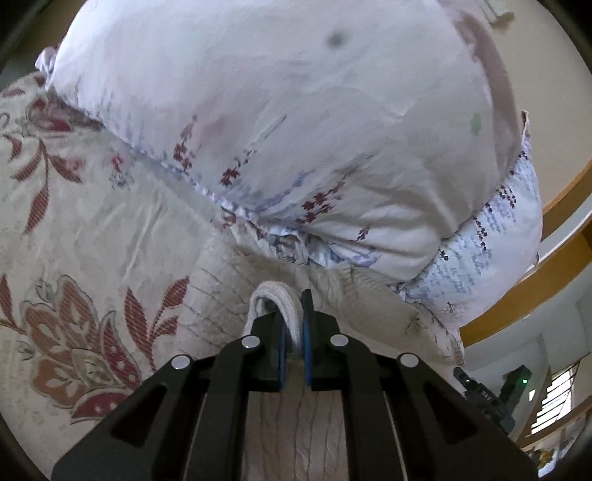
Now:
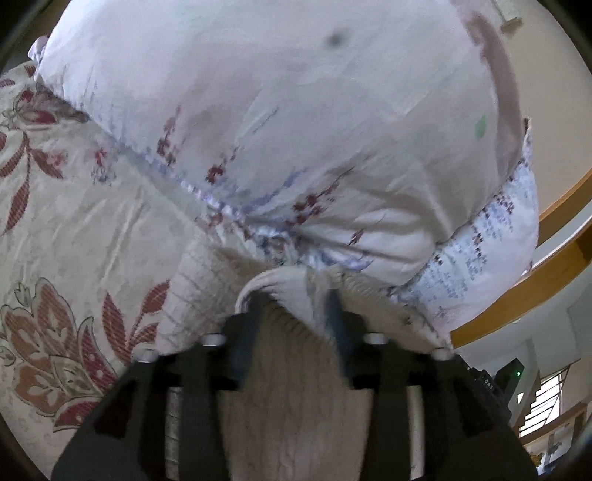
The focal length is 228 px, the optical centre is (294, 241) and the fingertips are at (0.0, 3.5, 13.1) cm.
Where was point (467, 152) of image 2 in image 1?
[464, 148]
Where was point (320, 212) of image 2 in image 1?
[328, 210]
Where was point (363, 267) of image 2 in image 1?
[370, 263]
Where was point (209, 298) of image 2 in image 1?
[228, 289]
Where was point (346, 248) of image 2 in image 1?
[354, 245]
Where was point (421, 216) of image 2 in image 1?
[424, 211]
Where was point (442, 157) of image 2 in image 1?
[441, 154]
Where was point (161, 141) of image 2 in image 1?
[177, 147]
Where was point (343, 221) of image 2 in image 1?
[350, 218]
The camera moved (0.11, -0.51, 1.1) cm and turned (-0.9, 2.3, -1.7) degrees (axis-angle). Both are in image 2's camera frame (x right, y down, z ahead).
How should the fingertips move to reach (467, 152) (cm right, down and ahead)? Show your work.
Same point in image 1: (464, 148)
Lens distortion: too large to triangulate
Estimated depth ≈ 13.2 cm
Right of the camera ≈ 13.7 cm
Down from the camera ≈ -7.1 cm
Offset = (right, down, depth) − fingertips = (13.7, -7.1, 13.2) − (0.0, 3.5, 13.1) = (13.7, -10.6, 0.1) cm
If I closed now, would that point be between the fingertips? no
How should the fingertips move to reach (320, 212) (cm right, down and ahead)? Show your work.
Same point in image 1: (328, 210)
Lens distortion: small
With the camera's turn undone = (328, 210) rotated by (0.9, -2.3, 1.7) degrees = (320, 207)
Disparity in y = 207 − 212 = -5 px, too small to triangulate
Estimated depth ≈ 16.0 cm
Right of the camera = (x − centre x) × depth / focal length = (320 − 294) × 16.0 / 228 = 1.8 cm
Down from the camera = (y − centre y) × depth / focal length = (212 − 241) × 16.0 / 228 = -2.0 cm
Offset = (right, down, depth) − fingertips = (1.8, -2.0, 16.0) − (0.0, 3.5, 13.1) = (1.8, -5.5, 2.9) cm
If I closed now, would that point be between the fingertips? no
